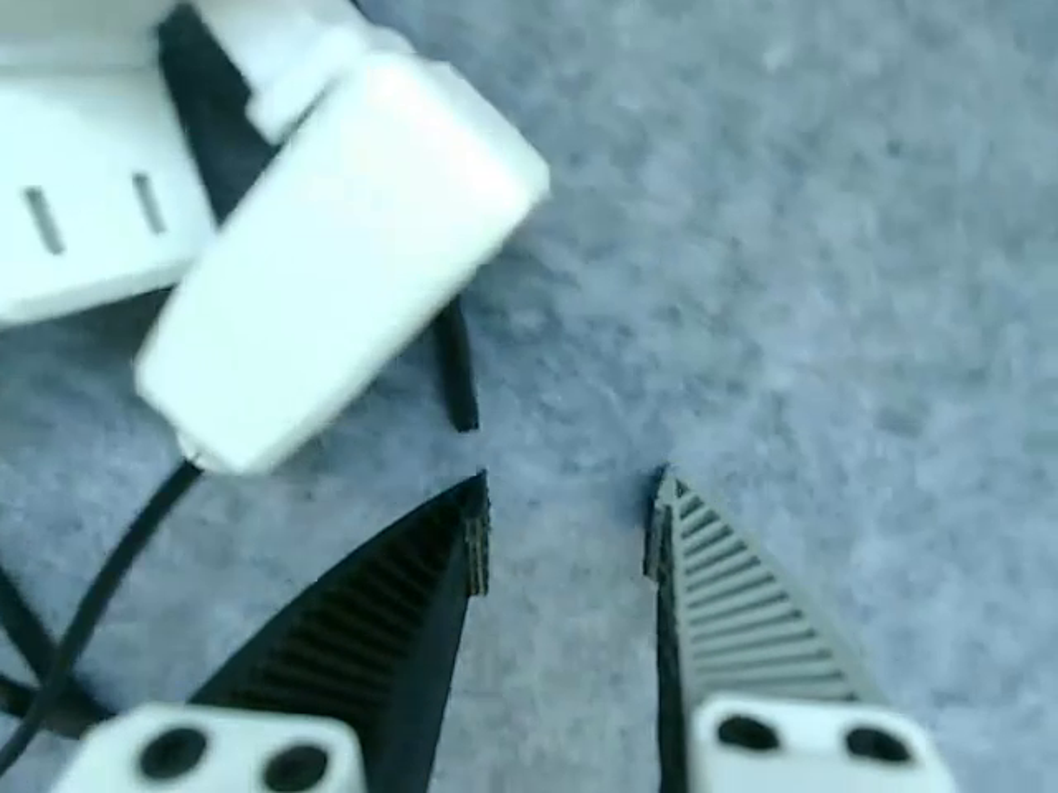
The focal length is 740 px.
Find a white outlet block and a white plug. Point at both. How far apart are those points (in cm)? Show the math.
White outlet block: pixel (104, 207), depth ≈ 7.8 cm
White plug: pixel (402, 182), depth ≈ 7.0 cm
Offset across the image ≈ 3.2 cm
Depth offset = 7.8 - 7.0 = 0.8 cm
Straight-line distance = √(offset across the image² + depth offset²) = √(3.2² + 0.8²) = 3.3 cm
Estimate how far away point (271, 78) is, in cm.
7.1
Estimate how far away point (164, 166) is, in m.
0.083
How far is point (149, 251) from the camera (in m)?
0.081
